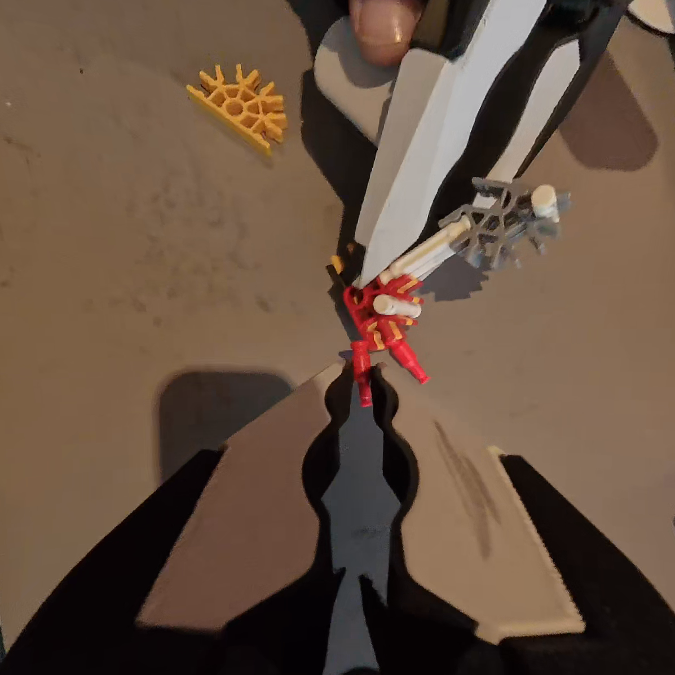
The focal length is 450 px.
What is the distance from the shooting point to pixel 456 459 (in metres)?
0.089

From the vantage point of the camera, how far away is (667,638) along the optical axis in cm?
5.3

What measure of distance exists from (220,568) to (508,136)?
0.158m

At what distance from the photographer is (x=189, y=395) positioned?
0.541 feet

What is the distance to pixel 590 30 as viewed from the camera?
164mm

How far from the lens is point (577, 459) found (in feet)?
0.546

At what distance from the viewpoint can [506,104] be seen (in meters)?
0.161

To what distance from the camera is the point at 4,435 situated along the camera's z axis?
0.513 feet

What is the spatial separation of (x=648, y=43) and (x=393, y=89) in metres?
0.164

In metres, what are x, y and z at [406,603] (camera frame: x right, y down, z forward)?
(0.011, 0.043, 0.065)

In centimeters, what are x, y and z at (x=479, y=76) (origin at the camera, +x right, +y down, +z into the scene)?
(3.8, -6.6, 13.1)

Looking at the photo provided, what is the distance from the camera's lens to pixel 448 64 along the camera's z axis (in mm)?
124

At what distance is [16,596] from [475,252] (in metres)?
0.183

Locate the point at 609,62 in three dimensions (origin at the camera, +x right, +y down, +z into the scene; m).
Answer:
(0.125, -0.120, 0.223)

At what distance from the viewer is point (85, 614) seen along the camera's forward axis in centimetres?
6.1

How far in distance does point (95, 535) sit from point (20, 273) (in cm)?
9.5
